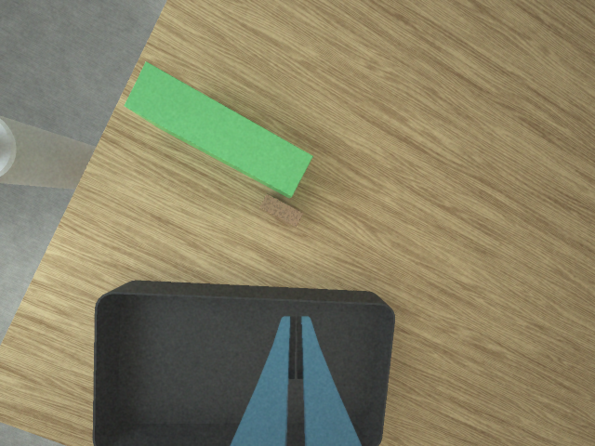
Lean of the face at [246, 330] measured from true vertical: 90°
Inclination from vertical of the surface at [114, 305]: 0°
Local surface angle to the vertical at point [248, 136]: 90°
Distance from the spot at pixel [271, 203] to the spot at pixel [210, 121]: 11.8 cm
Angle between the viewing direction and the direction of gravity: 6°
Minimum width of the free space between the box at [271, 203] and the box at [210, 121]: 1.0 cm
